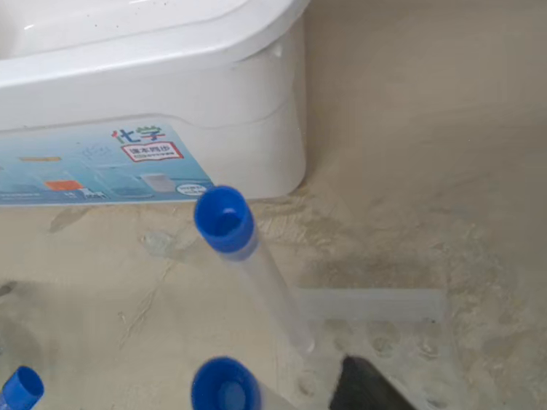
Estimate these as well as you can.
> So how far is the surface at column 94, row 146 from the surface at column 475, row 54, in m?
0.238 meters
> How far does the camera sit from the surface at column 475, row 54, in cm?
33.3 centimeters
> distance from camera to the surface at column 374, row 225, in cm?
30.5 centimeters
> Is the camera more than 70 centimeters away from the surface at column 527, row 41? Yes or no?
no
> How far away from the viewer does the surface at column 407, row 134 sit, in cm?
32.1 centimeters
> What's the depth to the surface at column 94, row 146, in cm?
24.1 centimeters
